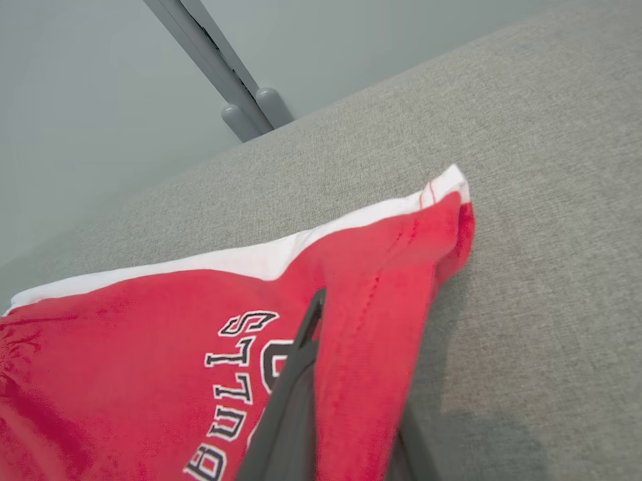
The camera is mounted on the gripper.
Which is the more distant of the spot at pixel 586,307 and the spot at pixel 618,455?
The spot at pixel 586,307.
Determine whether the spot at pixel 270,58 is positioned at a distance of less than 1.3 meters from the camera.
Yes.
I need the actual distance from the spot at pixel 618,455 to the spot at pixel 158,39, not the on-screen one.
0.628 meters.
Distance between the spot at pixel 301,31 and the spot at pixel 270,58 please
0.062 meters.
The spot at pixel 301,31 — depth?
0.494 meters.
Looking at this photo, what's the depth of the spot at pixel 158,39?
0.494 meters.
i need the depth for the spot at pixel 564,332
0.117 meters.
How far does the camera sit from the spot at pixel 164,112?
0.587 meters.
